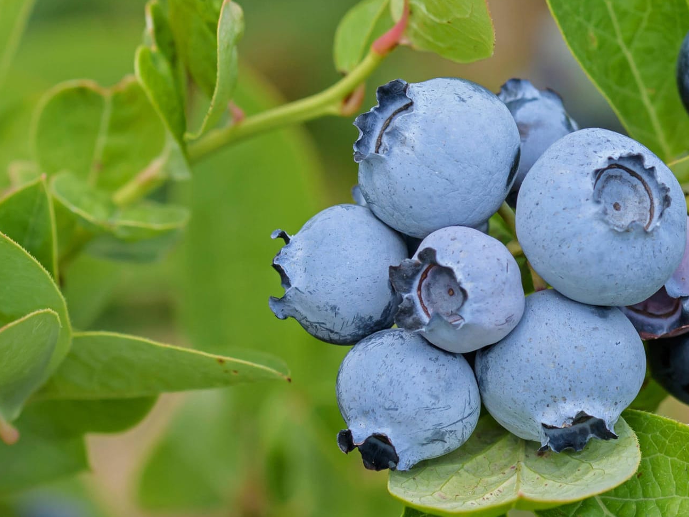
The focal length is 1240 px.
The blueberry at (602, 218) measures 1.5 cm across.
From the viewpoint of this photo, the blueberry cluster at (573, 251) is 10.8 cm away.
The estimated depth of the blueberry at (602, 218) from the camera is 10.7 cm.
